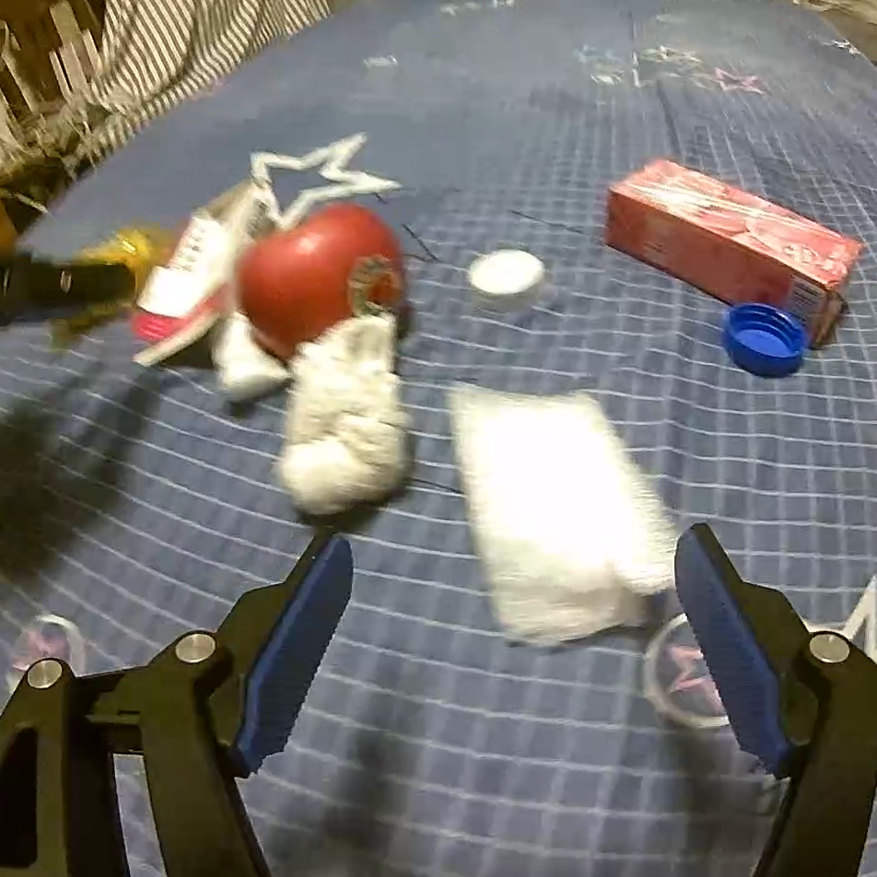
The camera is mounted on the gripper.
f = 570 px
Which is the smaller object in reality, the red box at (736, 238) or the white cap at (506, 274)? white cap
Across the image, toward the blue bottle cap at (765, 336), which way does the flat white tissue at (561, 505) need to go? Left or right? right
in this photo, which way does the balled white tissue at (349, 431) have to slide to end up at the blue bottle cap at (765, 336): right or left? right
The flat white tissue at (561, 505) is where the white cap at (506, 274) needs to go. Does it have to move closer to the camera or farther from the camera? closer
